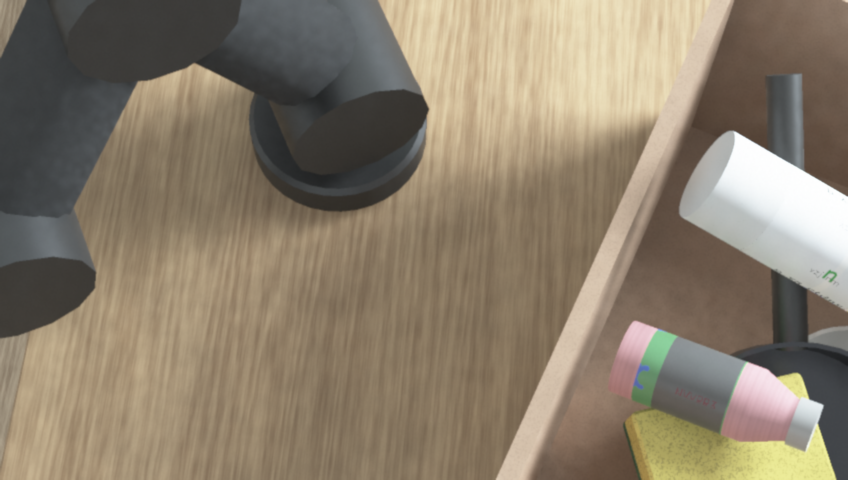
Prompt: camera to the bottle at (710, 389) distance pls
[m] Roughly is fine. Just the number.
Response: 0.88

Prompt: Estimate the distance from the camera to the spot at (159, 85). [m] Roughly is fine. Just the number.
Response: 1.19

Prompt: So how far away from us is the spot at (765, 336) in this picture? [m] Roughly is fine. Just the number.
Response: 1.10

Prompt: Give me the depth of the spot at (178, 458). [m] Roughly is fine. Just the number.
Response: 1.06

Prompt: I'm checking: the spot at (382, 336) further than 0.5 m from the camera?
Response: Yes

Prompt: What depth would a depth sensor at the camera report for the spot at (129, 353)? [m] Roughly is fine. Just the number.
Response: 1.10

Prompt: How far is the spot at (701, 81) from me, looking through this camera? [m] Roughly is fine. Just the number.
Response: 1.03

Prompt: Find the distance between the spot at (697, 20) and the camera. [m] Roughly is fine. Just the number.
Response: 1.22

